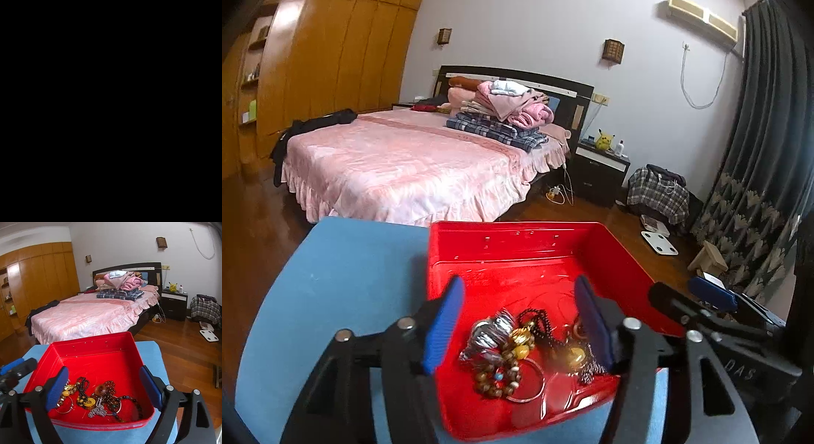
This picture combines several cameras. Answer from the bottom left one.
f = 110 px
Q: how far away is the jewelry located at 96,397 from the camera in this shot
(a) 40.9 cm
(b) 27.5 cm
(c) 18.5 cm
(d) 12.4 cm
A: (c)
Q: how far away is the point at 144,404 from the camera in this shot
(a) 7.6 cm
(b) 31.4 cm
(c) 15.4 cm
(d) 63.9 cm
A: (c)
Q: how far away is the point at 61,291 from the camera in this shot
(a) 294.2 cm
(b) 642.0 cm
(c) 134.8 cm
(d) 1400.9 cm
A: (a)
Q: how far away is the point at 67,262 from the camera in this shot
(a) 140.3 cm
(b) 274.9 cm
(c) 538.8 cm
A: (b)
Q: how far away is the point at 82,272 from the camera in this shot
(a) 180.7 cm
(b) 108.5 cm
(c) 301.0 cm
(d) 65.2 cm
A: (c)
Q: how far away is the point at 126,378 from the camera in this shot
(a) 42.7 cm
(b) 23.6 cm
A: (b)
